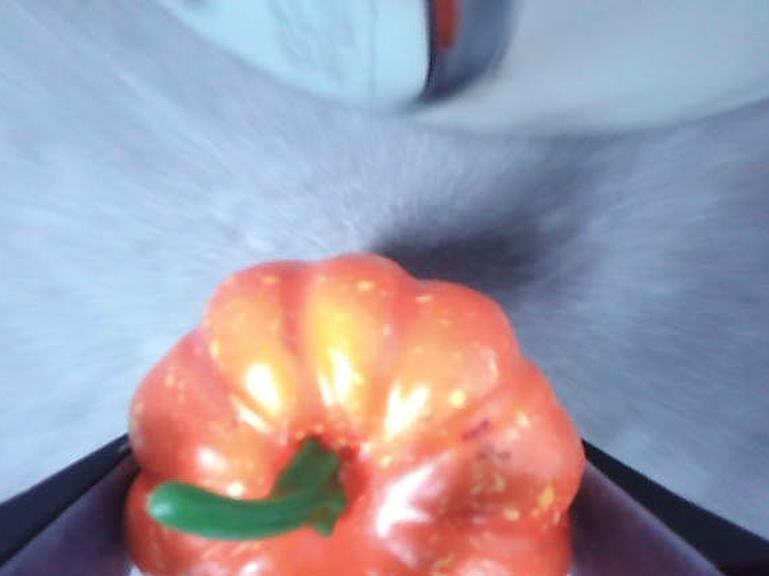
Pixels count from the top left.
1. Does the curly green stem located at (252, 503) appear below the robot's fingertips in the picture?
yes
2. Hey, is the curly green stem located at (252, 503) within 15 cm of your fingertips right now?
yes
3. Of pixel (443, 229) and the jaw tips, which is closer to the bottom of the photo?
the jaw tips
